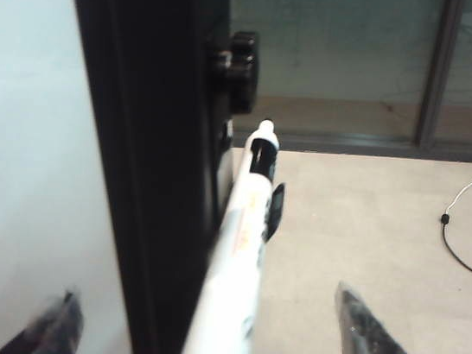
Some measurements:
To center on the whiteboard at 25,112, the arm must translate left.
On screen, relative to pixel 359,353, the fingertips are higher.
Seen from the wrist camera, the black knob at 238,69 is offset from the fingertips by 0.006 metres right.
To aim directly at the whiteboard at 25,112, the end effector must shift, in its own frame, up.
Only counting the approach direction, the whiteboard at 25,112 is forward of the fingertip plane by 0.040 metres.
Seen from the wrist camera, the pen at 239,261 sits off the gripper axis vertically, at 0.004 metres up.
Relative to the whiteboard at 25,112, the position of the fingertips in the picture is lower.
